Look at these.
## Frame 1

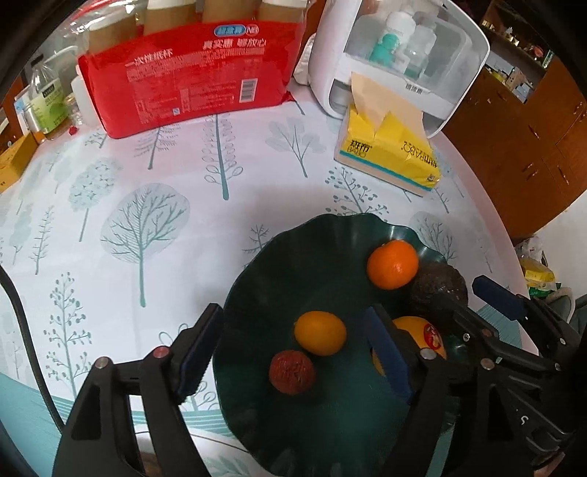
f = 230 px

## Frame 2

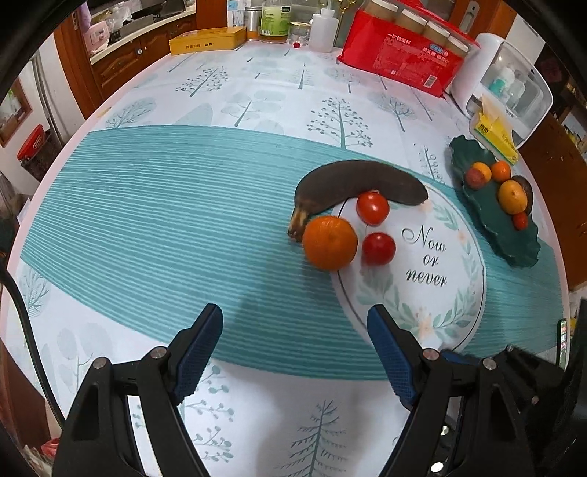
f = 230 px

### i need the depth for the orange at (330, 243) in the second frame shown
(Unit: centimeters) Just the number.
14.8

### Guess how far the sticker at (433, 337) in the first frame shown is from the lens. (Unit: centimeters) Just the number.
12.3

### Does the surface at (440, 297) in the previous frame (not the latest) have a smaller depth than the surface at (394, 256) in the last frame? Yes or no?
yes

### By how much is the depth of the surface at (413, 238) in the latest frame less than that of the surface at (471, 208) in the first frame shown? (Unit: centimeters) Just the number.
10.0

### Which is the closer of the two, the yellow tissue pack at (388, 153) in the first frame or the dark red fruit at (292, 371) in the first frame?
dark red fruit

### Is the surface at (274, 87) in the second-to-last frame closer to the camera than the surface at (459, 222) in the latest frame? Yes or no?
no

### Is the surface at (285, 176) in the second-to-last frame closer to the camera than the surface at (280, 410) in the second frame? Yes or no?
no

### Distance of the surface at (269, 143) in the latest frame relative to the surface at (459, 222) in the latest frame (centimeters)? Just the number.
23.9

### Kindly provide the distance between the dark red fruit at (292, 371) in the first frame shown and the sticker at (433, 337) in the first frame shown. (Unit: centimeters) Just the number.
9.6

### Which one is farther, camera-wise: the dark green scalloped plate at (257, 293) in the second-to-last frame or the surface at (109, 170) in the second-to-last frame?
surface at (109, 170) in the second-to-last frame

